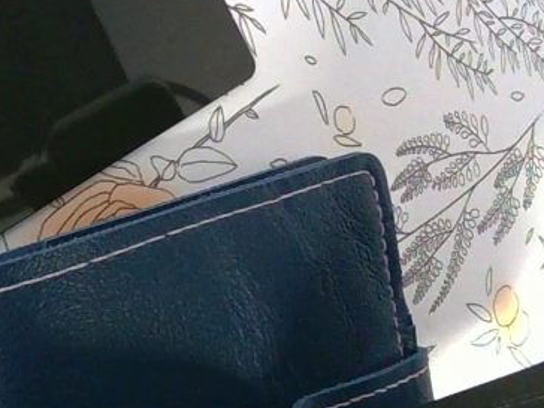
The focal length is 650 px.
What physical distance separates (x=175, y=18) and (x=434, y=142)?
0.224 ft

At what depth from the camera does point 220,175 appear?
0.114 meters

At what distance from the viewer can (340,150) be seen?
132 mm

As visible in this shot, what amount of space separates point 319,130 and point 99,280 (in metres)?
0.059

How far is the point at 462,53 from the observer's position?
159 mm

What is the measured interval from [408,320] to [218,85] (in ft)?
0.178

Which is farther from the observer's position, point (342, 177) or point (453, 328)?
point (453, 328)

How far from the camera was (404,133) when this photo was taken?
14.4 cm

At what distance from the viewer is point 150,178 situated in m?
0.106

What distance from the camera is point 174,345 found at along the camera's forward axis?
92 mm

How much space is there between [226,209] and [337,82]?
0.048 metres

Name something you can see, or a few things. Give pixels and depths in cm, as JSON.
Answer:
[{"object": "card holder", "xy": [183, 350], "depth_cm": 9.2}]

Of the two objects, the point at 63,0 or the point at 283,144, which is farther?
the point at 283,144

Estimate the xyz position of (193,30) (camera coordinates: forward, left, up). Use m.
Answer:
(0.112, 0.014, 0.030)

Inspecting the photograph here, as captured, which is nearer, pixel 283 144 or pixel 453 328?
pixel 283 144

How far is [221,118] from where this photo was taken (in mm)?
115

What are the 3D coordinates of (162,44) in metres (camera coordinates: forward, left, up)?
(0.109, 0.018, 0.027)

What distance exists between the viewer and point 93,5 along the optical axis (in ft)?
0.334
